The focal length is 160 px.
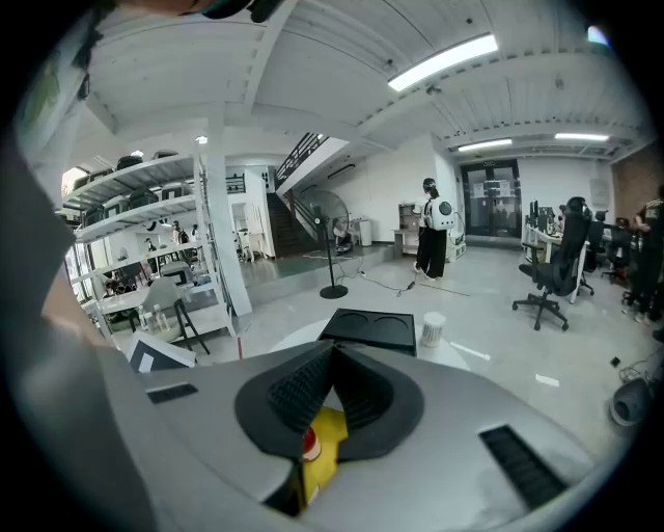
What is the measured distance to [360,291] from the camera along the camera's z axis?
7.474ft

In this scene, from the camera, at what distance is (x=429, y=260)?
2330 mm

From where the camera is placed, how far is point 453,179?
3.316 m

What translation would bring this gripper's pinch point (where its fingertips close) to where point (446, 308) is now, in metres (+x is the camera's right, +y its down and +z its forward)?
(1.301, 0.468, 1.399)

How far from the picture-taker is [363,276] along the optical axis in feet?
9.289

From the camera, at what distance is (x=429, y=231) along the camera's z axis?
2183 mm

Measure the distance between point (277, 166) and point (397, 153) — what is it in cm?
637.8

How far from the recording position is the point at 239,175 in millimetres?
6445

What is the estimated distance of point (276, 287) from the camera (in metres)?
2.277

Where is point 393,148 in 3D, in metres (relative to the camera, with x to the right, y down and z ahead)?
(1.492, -2.785, 3.174)

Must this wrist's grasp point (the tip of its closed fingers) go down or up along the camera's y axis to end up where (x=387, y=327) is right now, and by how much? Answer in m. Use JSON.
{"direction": "down", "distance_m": 0.096}

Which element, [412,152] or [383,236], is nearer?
[412,152]

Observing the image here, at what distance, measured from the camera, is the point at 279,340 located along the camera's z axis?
4.609 ft

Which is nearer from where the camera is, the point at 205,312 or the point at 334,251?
the point at 205,312

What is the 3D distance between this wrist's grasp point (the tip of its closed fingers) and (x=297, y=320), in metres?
1.768

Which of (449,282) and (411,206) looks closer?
(449,282)

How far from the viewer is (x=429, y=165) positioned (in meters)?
2.764

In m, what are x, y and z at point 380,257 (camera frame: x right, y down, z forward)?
(1.093, -0.115, 3.489)

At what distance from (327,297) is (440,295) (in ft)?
5.027

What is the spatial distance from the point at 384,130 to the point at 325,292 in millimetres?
3421

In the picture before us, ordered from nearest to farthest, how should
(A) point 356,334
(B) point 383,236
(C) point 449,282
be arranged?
(A) point 356,334 → (C) point 449,282 → (B) point 383,236

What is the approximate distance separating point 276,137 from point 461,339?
706.1 centimetres

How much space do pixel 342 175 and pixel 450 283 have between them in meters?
4.534

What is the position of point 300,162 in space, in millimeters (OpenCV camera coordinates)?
(-1146, -3544, 4957)

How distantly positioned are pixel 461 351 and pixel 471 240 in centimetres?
493.1

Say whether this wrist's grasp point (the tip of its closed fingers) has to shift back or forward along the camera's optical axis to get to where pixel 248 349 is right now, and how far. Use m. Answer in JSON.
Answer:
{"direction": "forward", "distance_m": 1.161}

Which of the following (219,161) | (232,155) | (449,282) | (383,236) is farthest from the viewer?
(232,155)
